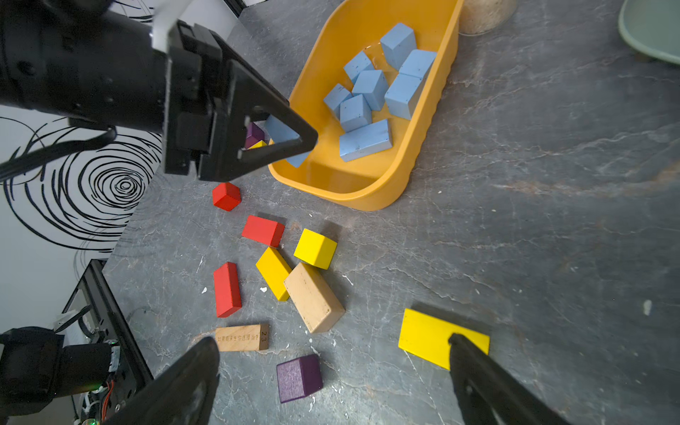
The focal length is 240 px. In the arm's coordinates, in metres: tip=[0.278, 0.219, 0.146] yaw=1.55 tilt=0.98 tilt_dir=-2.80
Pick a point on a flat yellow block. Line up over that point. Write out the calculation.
Flat yellow block: pixel (427, 335)
Where the gripper would land: (404, 337)
Gap right in the picture ≈ 0.018 m
Gap up in the picture ≈ 0.001 m
Picture right, in the arm's axes = (cos(yaw), sin(yaw)) = (cos(1.55), sin(1.55)) = (0.021, 1.000)
Picture up, in the arm's axes = (-sin(yaw), cos(yaw)) = (-1.000, 0.021)
Move = gap right · picture right + gap up · picture up = 0.018 · (0.021, 1.000) + 0.001 · (-1.000, 0.021) = (-0.001, 0.018) m
New position = tip + move = (0.278, 0.219) + (-0.001, 0.018) = (0.277, 0.237) m
Length of the move = √((-0.001)² + 0.018²) = 0.018 m
Lined up before moving (within 0.02 m)? 0.018 < 0.02, so yes
